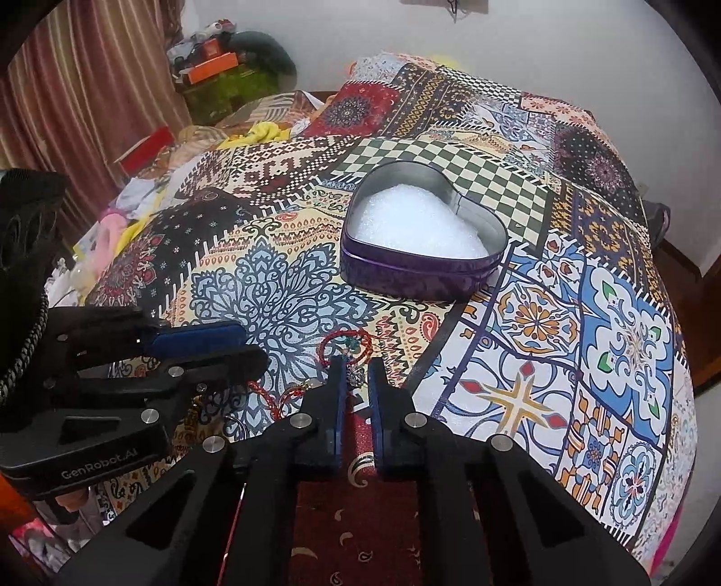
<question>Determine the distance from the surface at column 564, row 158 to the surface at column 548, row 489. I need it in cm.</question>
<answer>I'd say 62.1 cm.</answer>
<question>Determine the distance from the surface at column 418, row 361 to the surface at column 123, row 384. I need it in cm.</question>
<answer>I'd say 13.0 cm.</answer>
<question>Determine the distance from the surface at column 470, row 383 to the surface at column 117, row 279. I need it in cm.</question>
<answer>I'd say 28.1 cm.</answer>
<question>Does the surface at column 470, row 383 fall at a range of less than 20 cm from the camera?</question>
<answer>Yes</answer>
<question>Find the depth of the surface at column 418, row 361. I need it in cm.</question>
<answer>Approximately 12.9 cm.</answer>
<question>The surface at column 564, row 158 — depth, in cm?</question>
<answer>Looks like 39.2 cm.</answer>
